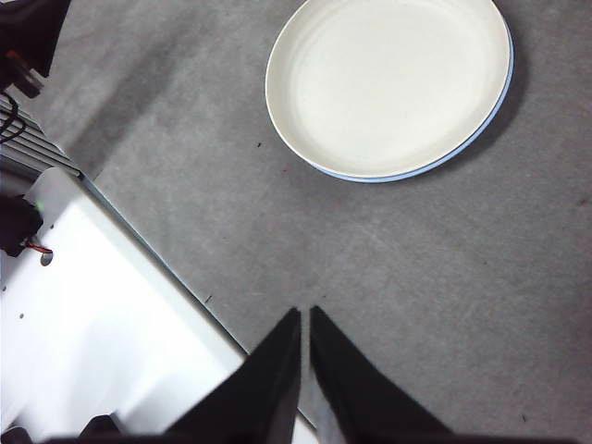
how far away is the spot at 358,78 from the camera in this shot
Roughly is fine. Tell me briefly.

Around 0.39 metres.

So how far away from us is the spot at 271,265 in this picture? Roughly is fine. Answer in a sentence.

The depth is 0.37 metres.

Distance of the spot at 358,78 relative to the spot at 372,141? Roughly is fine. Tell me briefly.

Straight line: 0.07 metres.

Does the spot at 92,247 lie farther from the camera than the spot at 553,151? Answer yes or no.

Yes

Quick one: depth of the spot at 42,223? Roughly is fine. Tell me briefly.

About 0.49 metres from the camera.

